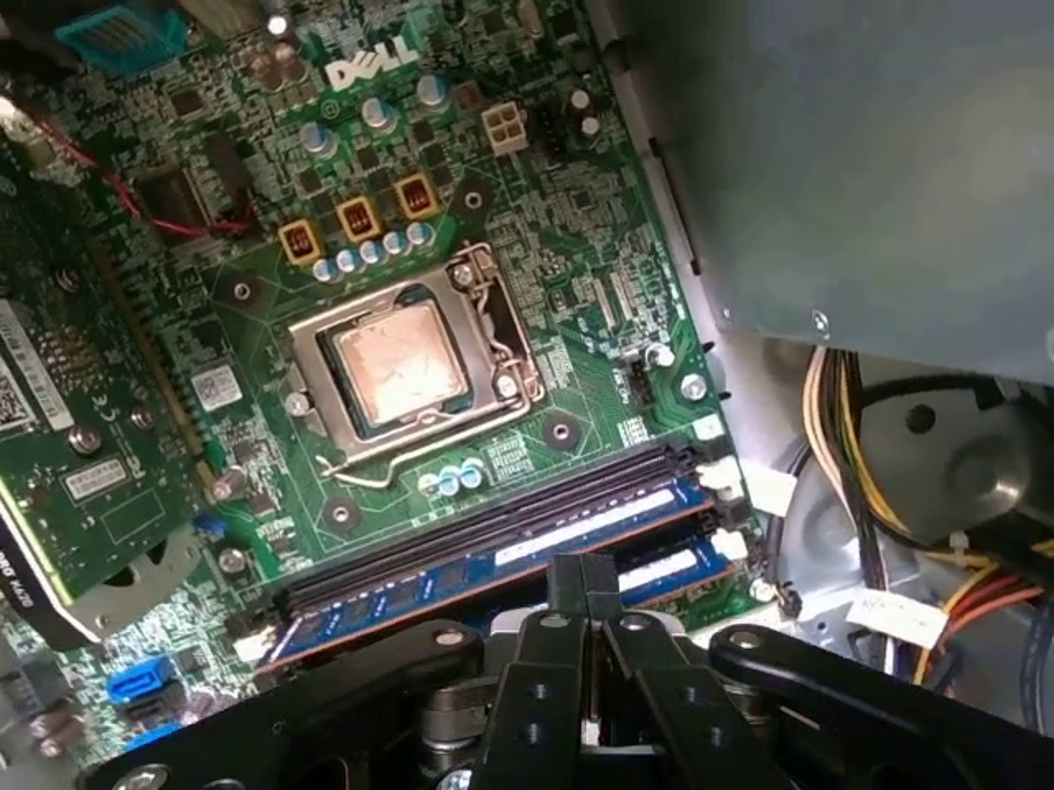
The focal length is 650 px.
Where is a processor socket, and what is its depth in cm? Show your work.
Position in the image: (415, 366)
Edges: (305, 419), (522, 326)
Size in pixels = sqrt((522 - 305)^2 + (419 - 326)^2) = 236 px
True size ≈ 7.2 cm
Distance from the camera = focal length * true size / size in pixels = 650 * 7.2 / 236 = 19.8 cm
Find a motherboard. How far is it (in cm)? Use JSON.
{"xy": [346, 316], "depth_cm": 19.3}
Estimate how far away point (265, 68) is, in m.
0.185
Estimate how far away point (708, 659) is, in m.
0.110
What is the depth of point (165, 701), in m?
0.213
